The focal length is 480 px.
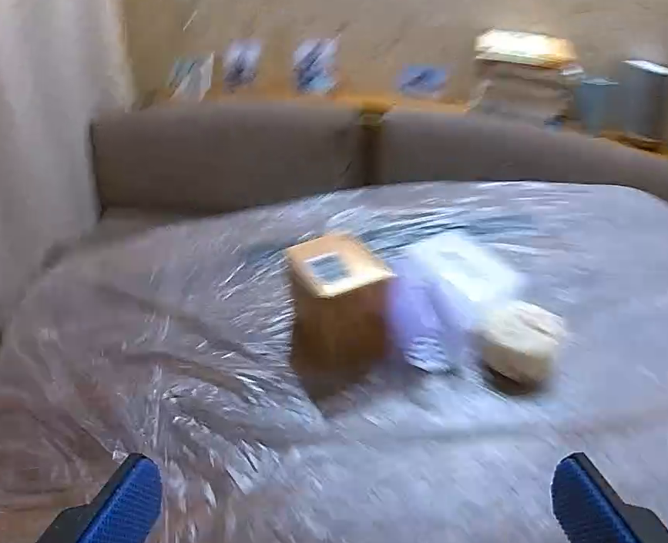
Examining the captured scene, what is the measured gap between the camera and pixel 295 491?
232mm

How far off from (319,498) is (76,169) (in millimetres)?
1515

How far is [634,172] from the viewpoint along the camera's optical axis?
3.206 feet

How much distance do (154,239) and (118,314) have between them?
0.104m

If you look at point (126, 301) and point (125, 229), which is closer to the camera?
point (126, 301)

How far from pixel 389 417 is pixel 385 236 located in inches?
7.48

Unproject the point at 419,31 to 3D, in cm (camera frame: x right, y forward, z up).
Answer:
(23.6, 124.4, 71.0)

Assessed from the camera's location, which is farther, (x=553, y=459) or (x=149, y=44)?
(x=149, y=44)

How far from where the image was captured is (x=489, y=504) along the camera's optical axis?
0.717 feet

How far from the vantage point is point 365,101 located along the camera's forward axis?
1.270m

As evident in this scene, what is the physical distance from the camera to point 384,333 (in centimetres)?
30.4

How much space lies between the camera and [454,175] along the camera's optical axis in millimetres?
1136

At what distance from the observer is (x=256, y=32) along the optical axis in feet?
4.542

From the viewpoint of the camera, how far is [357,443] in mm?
255

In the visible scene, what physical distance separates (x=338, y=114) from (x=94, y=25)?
37.09 inches

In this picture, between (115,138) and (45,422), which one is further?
(115,138)

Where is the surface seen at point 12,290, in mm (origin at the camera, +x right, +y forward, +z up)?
(-973, 1195, -24)

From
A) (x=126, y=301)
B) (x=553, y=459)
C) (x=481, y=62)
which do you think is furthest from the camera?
(x=481, y=62)

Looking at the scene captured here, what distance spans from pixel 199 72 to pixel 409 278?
1.387 metres

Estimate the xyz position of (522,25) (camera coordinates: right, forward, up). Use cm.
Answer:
(51.3, 113.4, 71.5)

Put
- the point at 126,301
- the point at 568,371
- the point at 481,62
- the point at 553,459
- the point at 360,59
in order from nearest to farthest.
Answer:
the point at 553,459
the point at 568,371
the point at 126,301
the point at 481,62
the point at 360,59

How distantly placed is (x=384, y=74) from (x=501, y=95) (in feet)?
1.225

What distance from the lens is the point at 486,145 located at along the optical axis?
1076mm
